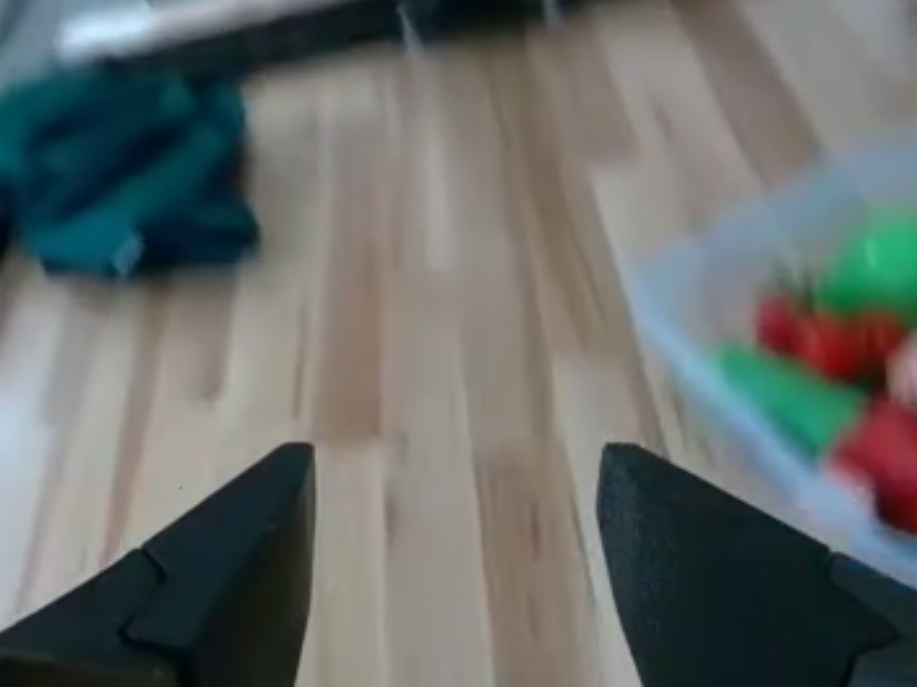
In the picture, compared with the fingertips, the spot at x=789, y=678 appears lower.
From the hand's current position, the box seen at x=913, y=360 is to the right.
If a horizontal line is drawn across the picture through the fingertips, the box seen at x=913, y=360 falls above it.
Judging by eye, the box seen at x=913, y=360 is 0.34 metres from the camera.
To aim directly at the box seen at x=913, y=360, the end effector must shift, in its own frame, down.
